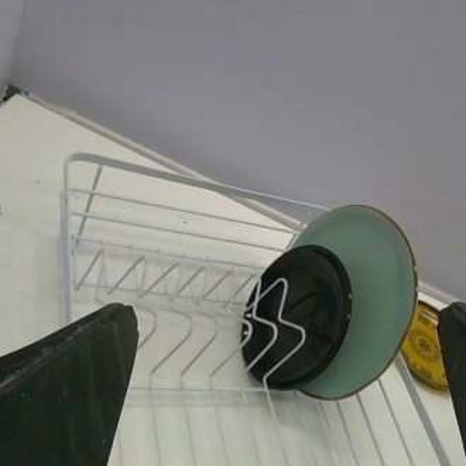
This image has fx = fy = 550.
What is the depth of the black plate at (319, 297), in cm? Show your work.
Real span ≈ 12.3 cm
Edge pixels: (270, 371), (329, 252)
Span in pixels = sqrt((329 - 270)^2 + (371 - 252)^2) = 133 px
Depth = focal length * real span / span in pixels = 550 * 12.3 / 133 = 50.9 cm
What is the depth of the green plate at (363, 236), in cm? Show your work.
Real span ≈ 16.2 cm
Edge pixels: (352, 205), (360, 388)
Span in pixels = sqrt((360 - 352)^2 + (388 - 205)^2) = 183 px
Depth = focal length * real span / span in pixels = 550 * 16.2 / 183 = 48.7 cm
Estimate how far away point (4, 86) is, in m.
0.716
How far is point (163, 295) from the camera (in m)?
0.586
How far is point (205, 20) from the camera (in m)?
0.654
